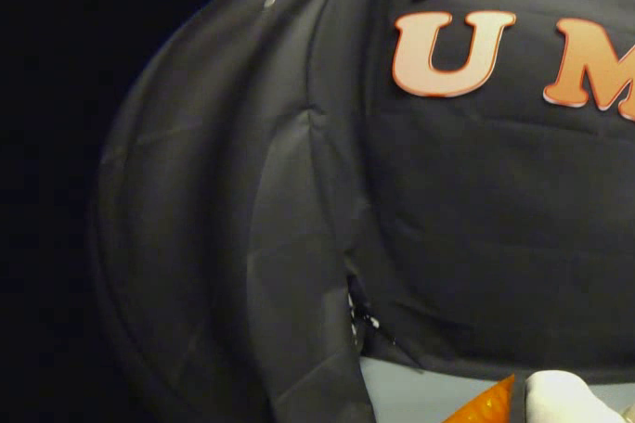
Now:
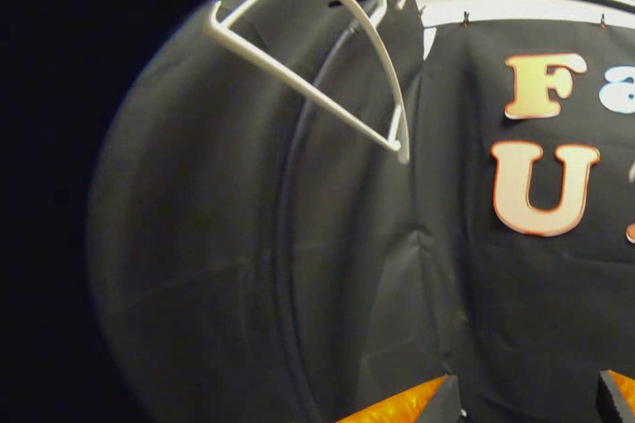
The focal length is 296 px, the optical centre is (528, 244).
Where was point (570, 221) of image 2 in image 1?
[477, 79]
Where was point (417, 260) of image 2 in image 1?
[307, 140]
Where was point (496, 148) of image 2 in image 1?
[401, 21]
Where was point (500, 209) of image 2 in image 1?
[399, 75]
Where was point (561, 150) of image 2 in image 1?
[472, 16]
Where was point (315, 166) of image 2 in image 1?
[213, 49]
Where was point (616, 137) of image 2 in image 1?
[538, 8]
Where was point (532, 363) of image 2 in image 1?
[440, 251]
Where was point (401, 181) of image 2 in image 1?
[295, 66]
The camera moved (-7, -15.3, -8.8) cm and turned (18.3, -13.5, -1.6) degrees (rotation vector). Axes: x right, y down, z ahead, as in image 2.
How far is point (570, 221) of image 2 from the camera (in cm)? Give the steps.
In image 1: (477, 79)
Lens distortion: too large to triangulate
Estimated depth ≈ 81.9 cm
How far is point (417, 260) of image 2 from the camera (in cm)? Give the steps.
In image 1: (307, 140)
Lens distortion: too large to triangulate
Estimated depth ≈ 84.2 cm
